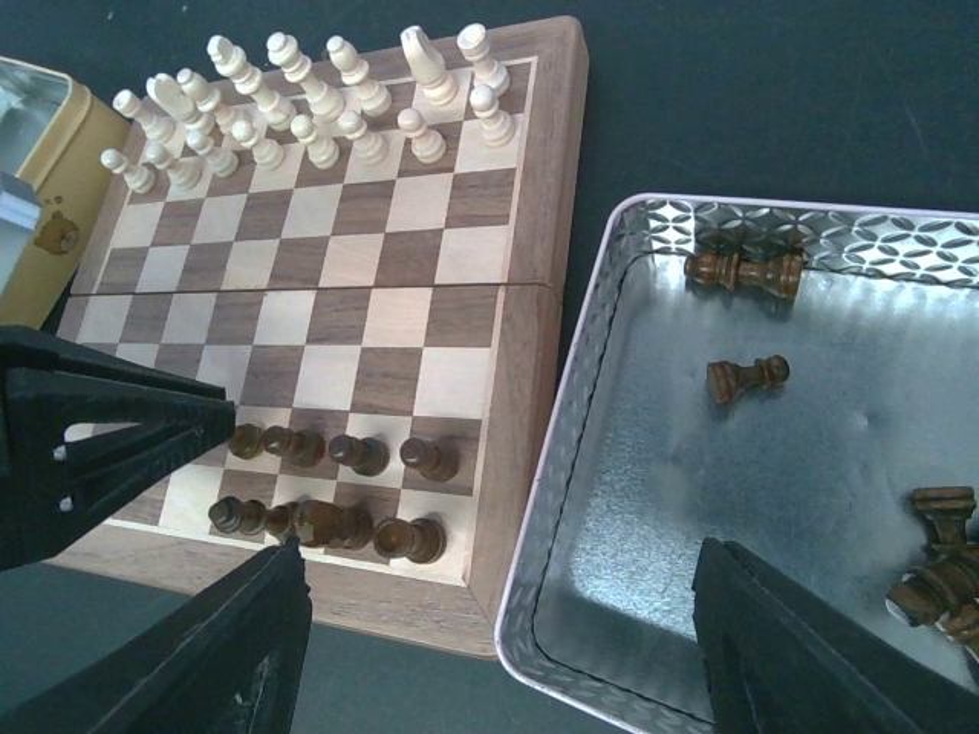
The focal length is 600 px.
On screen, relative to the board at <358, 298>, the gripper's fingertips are lower.
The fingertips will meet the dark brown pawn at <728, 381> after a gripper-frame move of 8.4 cm right, 2.8 cm down and 12.4 cm forward.
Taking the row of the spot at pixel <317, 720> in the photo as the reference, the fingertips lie above it.
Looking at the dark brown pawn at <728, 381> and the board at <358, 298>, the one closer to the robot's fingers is the dark brown pawn.
